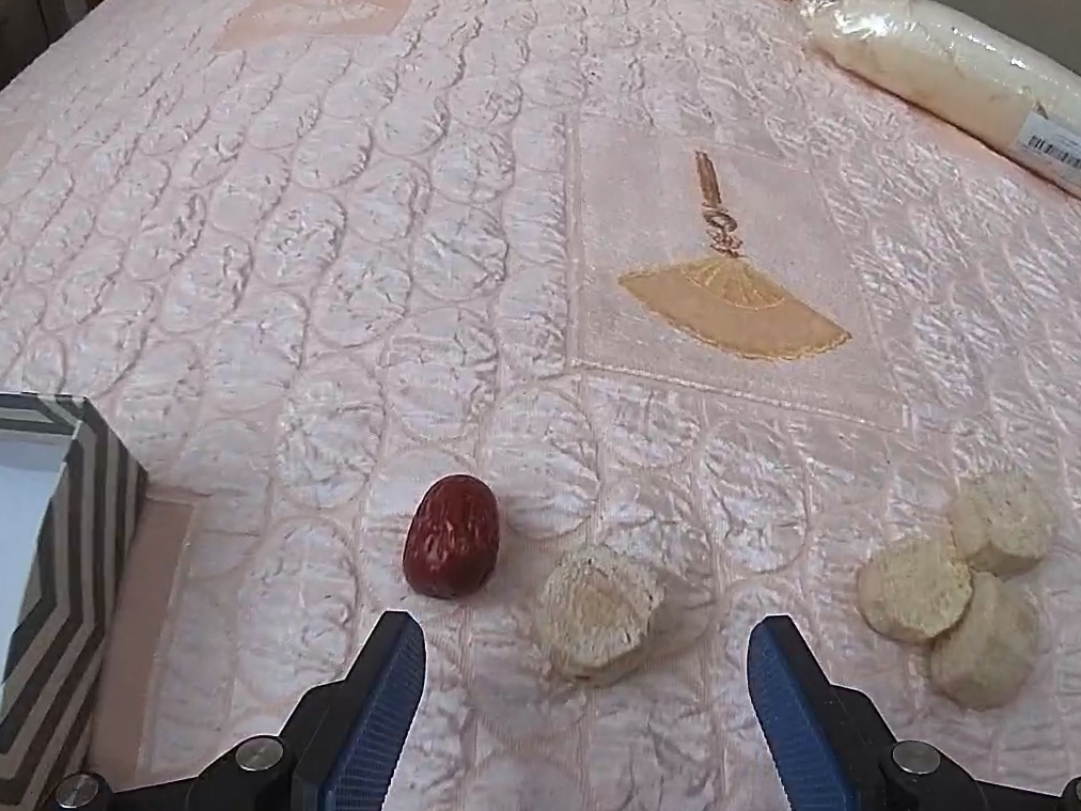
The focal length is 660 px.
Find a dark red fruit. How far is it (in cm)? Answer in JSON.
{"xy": [452, 537], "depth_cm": 13.4}
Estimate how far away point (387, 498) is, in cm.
15.2
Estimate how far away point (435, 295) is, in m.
0.183
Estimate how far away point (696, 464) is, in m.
0.168
